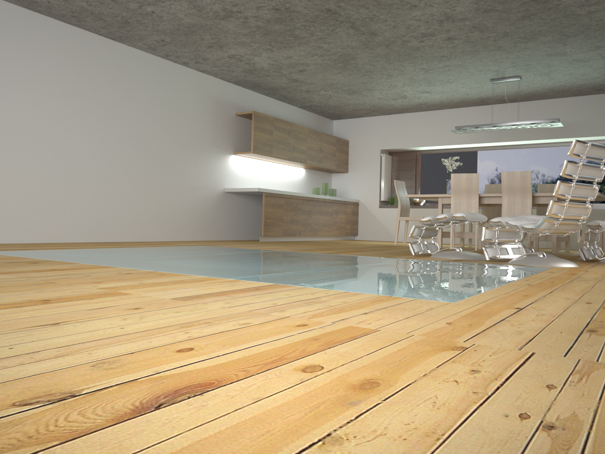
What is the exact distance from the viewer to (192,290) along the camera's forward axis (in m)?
2.11

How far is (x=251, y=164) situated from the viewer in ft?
28.3

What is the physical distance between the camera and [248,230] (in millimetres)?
8566

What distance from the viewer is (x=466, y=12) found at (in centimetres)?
526

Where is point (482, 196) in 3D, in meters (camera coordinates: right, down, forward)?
(2.41, -0.20, 7.02)

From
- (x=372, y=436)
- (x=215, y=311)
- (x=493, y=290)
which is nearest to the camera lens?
(x=372, y=436)

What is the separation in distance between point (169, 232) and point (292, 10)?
341 centimetres

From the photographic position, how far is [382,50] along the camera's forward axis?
646 centimetres

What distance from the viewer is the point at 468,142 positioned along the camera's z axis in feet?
30.5

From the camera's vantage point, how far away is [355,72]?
7411mm

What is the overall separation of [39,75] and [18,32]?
1.49 feet

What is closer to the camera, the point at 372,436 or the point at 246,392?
the point at 372,436

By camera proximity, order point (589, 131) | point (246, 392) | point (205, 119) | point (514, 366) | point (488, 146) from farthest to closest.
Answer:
point (488, 146)
point (589, 131)
point (205, 119)
point (514, 366)
point (246, 392)

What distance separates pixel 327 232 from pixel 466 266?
220 inches

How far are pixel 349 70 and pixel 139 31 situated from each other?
2.86 meters

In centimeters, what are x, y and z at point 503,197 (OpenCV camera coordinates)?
(257, -17, 668)

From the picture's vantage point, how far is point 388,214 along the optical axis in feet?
33.1

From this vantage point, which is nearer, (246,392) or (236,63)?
(246,392)

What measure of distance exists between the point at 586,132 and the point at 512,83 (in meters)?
1.64

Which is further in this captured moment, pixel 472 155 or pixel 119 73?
pixel 472 155

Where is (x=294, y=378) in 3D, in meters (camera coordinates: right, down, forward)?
(-0.01, 0.30, 0.94)

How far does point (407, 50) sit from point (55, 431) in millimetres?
6390

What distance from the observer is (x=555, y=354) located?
119 centimetres
